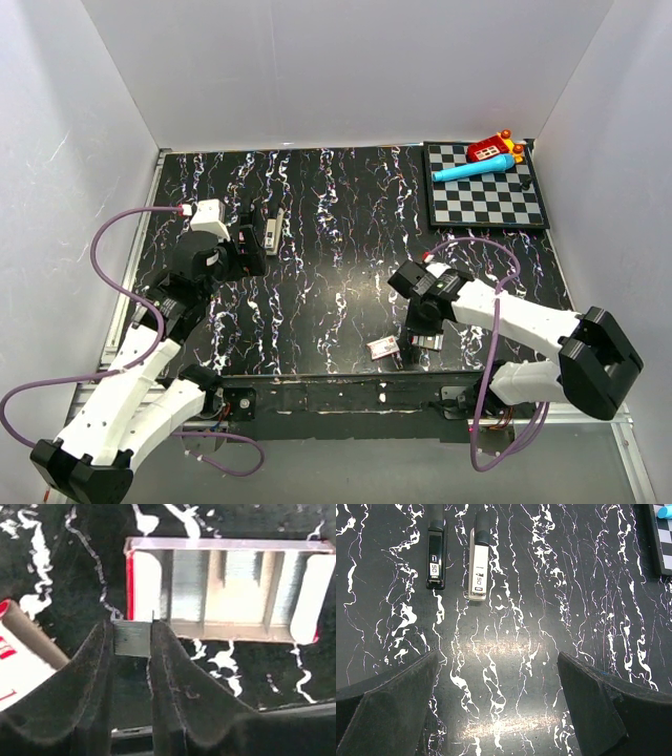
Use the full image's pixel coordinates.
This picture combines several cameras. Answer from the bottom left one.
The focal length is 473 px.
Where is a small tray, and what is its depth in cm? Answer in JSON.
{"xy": [228, 591], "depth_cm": 17.2}
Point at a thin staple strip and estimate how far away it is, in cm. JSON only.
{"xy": [129, 640], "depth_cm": 15.2}
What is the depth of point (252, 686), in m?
0.202
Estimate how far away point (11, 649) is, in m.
0.179
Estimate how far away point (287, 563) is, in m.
0.164
